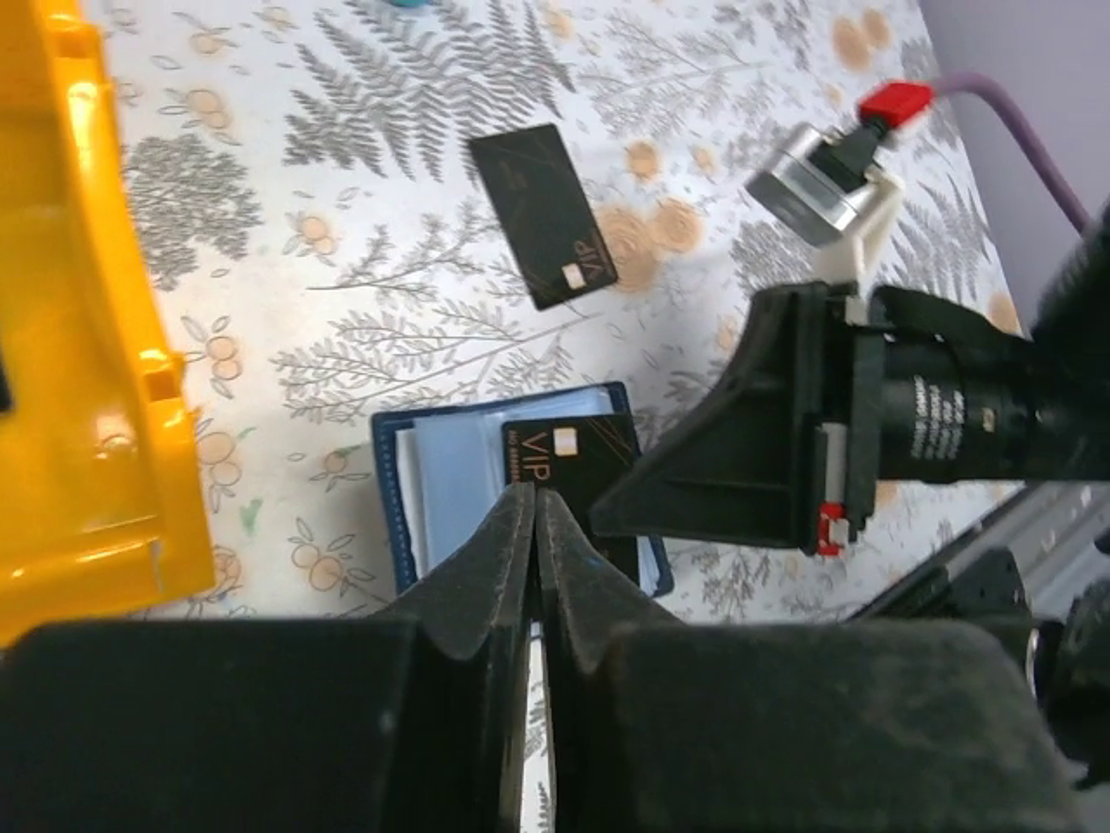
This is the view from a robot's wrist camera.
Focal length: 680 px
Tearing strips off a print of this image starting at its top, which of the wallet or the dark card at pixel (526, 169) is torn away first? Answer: the dark card
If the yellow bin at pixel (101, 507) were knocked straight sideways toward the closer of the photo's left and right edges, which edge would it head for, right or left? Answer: left
